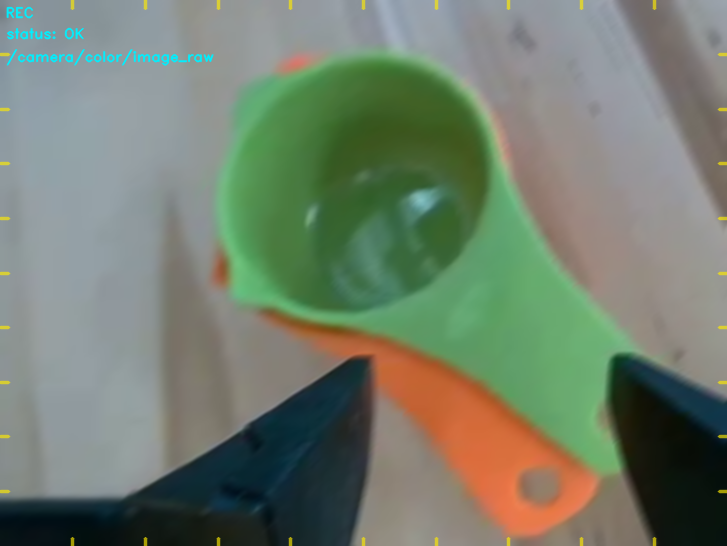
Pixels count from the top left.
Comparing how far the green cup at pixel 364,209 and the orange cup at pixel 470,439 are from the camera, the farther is the green cup.
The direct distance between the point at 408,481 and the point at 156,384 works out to 10.5 centimetres.
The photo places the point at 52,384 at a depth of 24.6 centimetres.
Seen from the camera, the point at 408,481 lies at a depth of 18.8 centimetres.
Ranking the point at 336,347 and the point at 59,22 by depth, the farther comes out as the point at 59,22.
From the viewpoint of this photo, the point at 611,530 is 16.4 centimetres away.
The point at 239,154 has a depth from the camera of 17.5 centimetres.
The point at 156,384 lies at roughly 23.0 centimetres from the camera.
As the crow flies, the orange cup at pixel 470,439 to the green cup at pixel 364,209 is 9.7 centimetres.
